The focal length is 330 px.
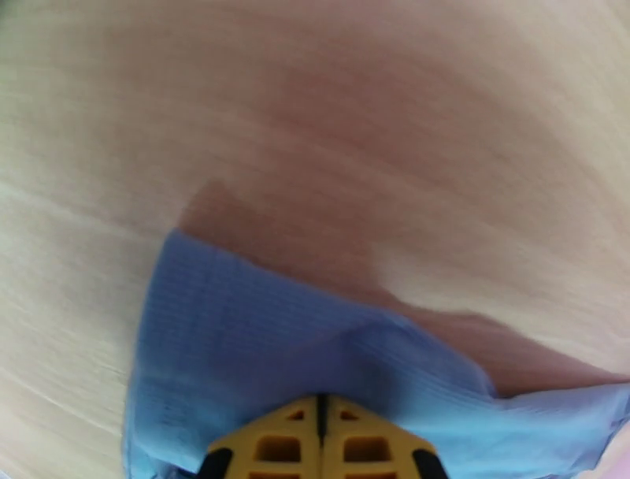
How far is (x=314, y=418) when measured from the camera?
0.243 ft

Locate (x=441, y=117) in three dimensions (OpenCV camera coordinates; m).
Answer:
(0.028, -0.029, 0.068)

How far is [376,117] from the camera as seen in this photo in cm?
6.7

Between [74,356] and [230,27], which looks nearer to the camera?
[230,27]

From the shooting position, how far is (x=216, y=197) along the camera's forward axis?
70 mm

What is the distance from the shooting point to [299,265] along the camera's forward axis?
78 mm

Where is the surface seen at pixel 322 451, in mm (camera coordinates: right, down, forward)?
(1, 45, 62)

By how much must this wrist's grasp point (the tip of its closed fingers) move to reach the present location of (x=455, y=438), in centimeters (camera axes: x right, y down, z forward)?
(5.1, 2.6, 1.3)

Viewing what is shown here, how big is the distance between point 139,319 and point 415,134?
3.33 inches

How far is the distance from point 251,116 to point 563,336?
0.437 ft

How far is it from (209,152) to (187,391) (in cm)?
6.7

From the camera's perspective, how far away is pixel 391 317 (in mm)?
85

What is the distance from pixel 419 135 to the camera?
69 mm

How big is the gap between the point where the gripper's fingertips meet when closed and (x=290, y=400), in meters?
0.013

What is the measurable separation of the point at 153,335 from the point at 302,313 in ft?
0.137

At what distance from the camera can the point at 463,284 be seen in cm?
8.4

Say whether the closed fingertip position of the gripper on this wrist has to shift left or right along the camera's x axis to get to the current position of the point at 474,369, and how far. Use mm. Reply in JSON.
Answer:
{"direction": "right", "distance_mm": 48}

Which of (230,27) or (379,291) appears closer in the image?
(230,27)

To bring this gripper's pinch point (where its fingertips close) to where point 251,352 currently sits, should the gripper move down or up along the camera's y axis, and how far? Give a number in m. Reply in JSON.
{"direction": "up", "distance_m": 0.021}

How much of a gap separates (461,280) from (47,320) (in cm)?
12.9

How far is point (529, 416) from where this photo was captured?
0.348 ft

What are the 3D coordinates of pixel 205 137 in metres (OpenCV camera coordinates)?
(-0.024, -0.023, 0.065)

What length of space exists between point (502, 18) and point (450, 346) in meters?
0.096

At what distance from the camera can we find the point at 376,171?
71 millimetres
